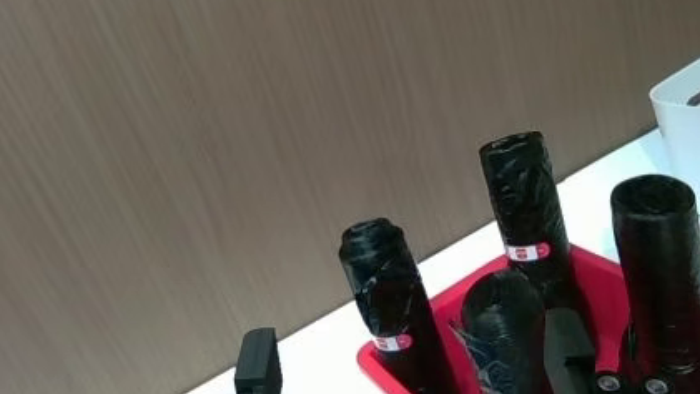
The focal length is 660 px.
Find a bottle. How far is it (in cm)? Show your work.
Pixel: (376, 258)
Edge pixels: (374, 342), (433, 320)
Size in the image = sqrt((433 - 374)^2 + (342 - 320)^2) = 63 px
Real size: about 3.9 cm
Depth = focal length * real size / size in the image = 660 * 3.9 / 63 = 40.9 cm
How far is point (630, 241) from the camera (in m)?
0.331
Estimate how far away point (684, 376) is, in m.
0.353
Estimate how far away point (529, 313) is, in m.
0.285
